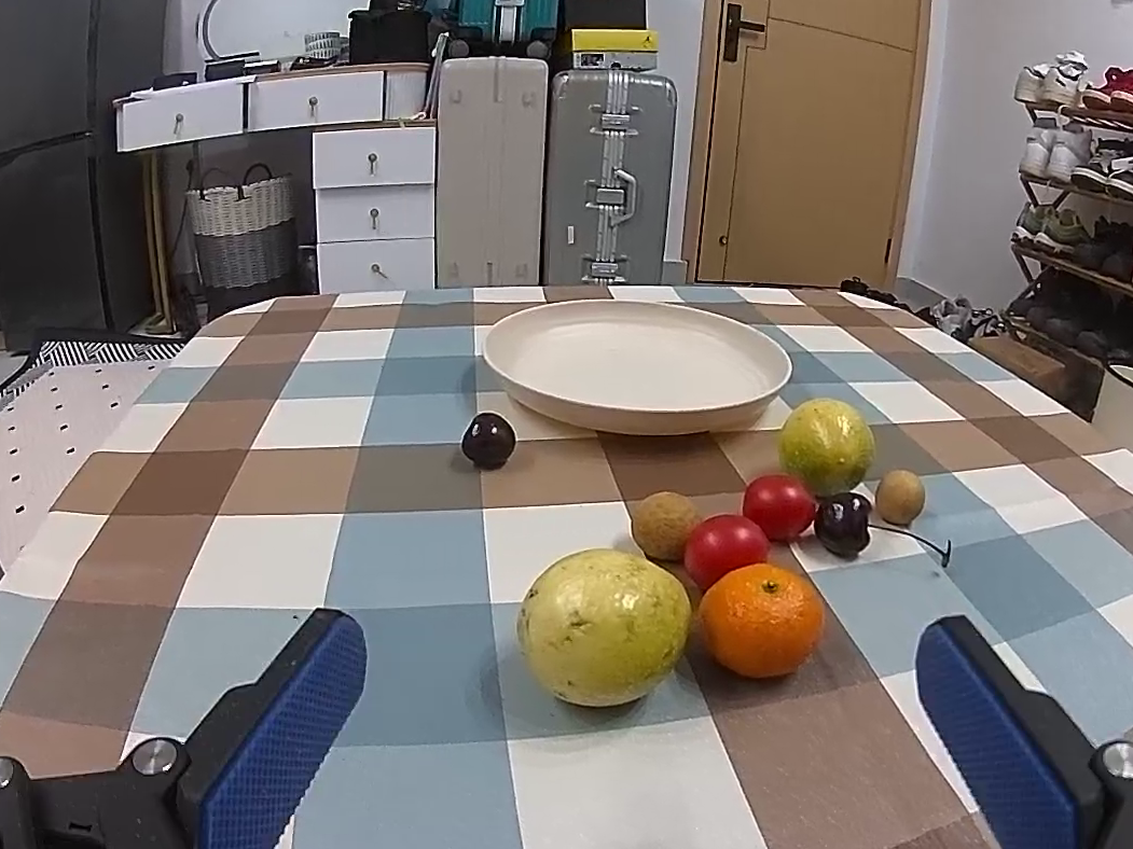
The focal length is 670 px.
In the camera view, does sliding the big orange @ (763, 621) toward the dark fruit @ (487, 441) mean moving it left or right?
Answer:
Left.
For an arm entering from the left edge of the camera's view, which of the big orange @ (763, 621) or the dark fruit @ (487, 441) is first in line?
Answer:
The dark fruit.
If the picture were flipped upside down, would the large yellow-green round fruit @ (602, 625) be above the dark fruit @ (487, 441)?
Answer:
Yes.
